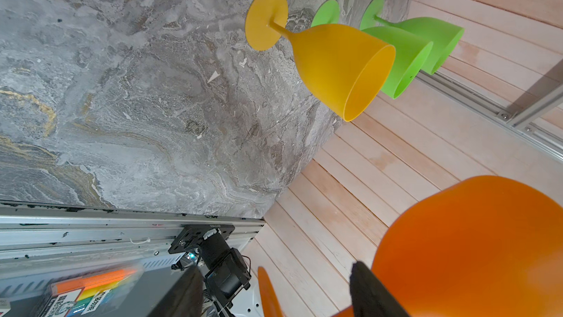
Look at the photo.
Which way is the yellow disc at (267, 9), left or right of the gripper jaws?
Left for the yellow disc at (267, 9).
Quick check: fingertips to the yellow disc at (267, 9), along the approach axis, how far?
27.4 cm in the pointing direction.
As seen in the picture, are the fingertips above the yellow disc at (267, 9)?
No.
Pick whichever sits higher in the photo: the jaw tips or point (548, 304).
In the photo, the jaw tips appear higher than point (548, 304).
